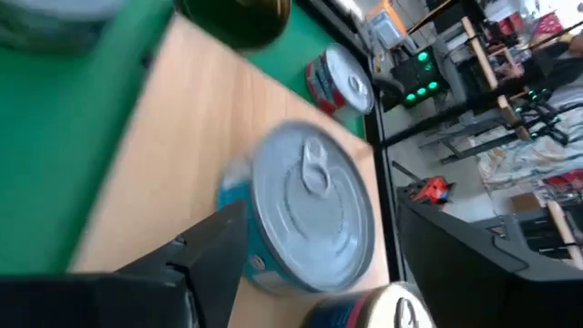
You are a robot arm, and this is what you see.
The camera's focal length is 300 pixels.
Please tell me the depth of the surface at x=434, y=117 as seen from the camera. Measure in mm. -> 246 mm
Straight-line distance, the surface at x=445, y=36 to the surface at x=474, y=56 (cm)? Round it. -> 45 cm
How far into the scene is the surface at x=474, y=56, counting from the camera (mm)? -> 3104 mm
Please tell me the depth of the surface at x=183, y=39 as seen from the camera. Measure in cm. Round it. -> 17 cm
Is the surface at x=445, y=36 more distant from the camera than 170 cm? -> yes
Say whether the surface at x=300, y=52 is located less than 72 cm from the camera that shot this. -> yes
